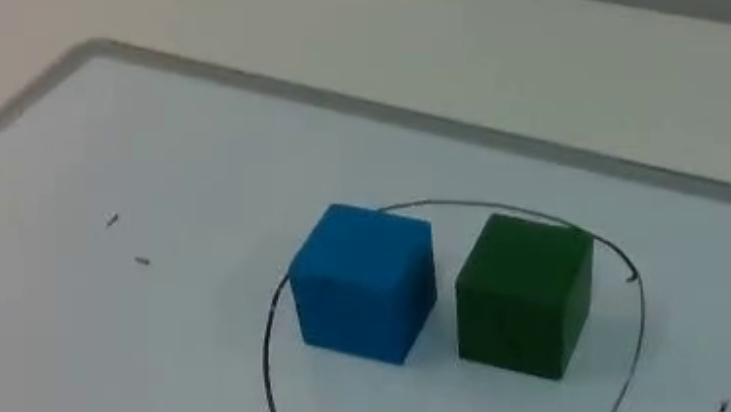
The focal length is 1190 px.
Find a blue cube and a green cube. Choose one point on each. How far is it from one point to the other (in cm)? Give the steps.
Blue cube: pixel (365, 269), depth ~ 51.2 cm
Green cube: pixel (526, 279), depth ~ 50.2 cm
Offset in the image plane ~ 6.9 cm
Depth offset = 51.2 - 50.2 = 1.0 cm
Distance = sqrt(offset in the image plane**2 + depth offset**2) = sqrt(6.9**2 + 1.0**2) = 7.0 cm
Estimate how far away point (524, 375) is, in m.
0.536
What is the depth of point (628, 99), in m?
0.697
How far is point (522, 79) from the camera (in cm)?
71.6
